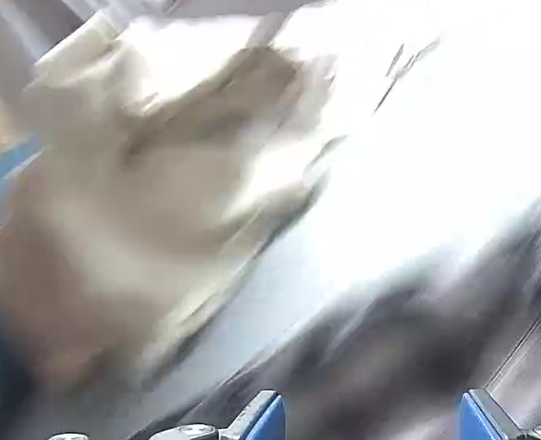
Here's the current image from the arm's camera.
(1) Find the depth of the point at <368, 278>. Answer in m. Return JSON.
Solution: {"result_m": 0.385}
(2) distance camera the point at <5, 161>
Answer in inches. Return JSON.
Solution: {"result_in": 38.4}
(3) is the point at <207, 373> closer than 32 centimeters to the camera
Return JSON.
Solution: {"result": false}
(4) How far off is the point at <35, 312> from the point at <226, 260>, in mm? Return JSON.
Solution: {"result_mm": 308}
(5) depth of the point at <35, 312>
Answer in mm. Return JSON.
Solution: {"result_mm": 690}
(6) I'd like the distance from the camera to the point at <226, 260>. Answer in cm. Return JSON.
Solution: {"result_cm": 54.1}
